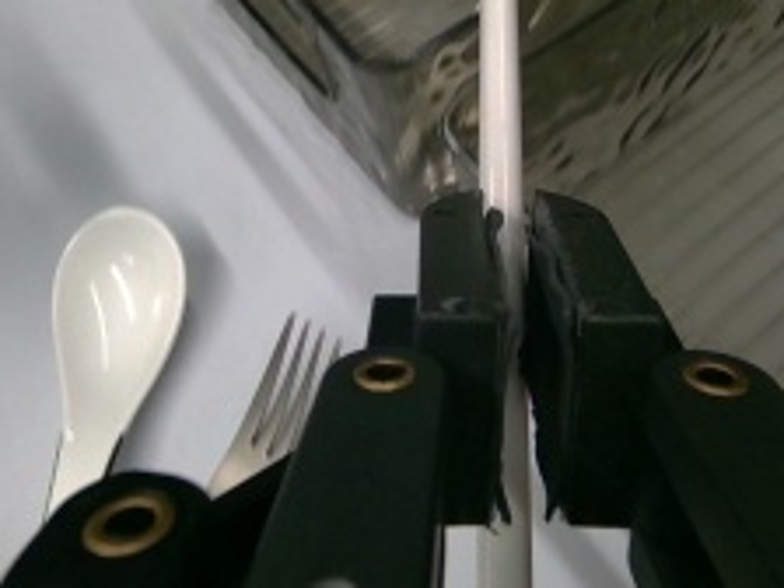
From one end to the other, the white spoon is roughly 0.072 m.
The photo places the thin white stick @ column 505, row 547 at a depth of 0.084 m.
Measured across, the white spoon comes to 0.032 m.
